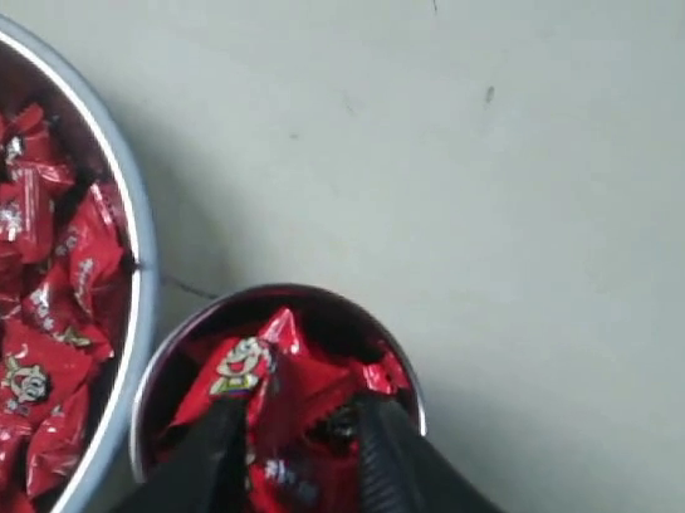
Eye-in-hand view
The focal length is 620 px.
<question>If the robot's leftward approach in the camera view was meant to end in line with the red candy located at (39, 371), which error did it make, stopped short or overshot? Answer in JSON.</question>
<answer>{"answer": "stopped short"}</answer>
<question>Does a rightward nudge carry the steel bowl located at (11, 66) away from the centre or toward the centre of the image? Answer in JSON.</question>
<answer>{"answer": "toward the centre"}</answer>
